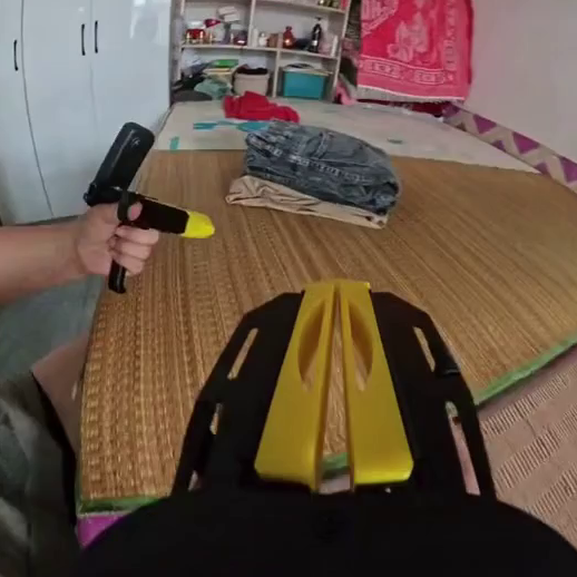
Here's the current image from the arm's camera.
**how far pixel [208, 90] from pixel [97, 121]
a. 0.81 metres
b. 0.56 metres**
a

**Tell me how far into the scene pixel [97, 121] sits, measured from the camera.
a. 1.79 metres
b. 1.17 metres
c. 2.72 metres**
a

**does pixel [93, 432] sit closer to the lens than pixel [273, 70] does
a. Yes
b. No**
a

**Give the 3D distance separating pixel [93, 432] and pixel [273, 70].
a. 5.12 metres
b. 0.83 metres
c. 1.53 metres
d. 2.80 metres**
d

**Could you tell me how far apart pixel [517, 369] and pixel [371, 113] really are?
a. 2.27 metres
b. 3.35 metres**
a

**Under 4 metres from the camera, pixel [208, 90]?
a. Yes
b. No**
a

**Please tell me the depth of pixel [371, 113] as seen from the camera.
a. 2.14 metres
b. 4.63 metres**
a

